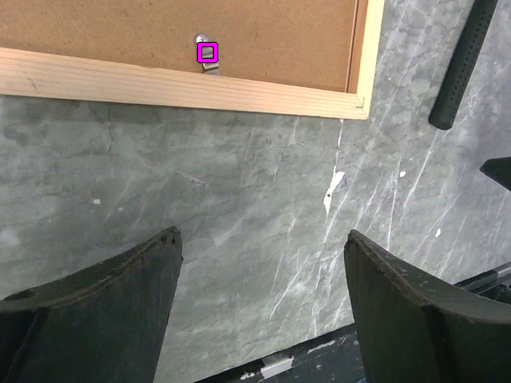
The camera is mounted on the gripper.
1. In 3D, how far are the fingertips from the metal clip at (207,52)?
8.6 cm
